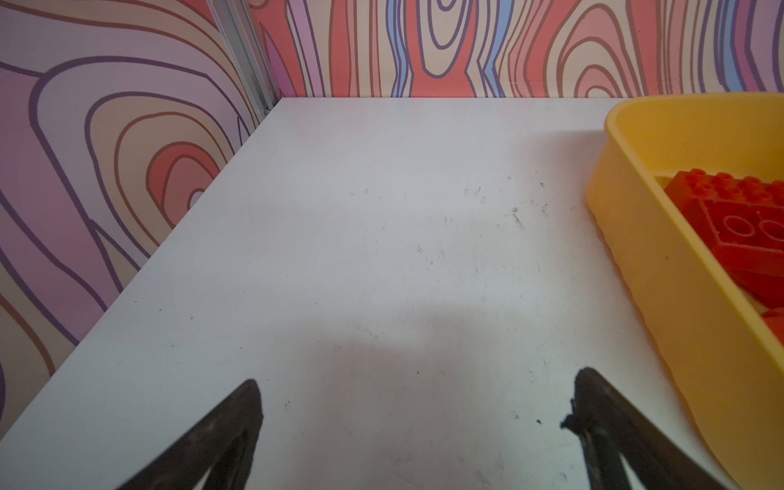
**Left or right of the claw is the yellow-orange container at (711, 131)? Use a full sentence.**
The yellow-orange container at (711, 131) lies to the gripper's right.

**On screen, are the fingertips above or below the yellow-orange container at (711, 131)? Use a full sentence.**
In the photo, the fingertips are below the yellow-orange container at (711, 131).

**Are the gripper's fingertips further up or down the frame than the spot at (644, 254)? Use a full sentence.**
In the frame, the gripper's fingertips appear further down.

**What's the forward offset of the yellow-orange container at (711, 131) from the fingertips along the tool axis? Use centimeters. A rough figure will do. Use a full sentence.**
Ignoring sideways offset, the yellow-orange container at (711, 131) is ahead of the fingertips along the tool axis by 16 cm.

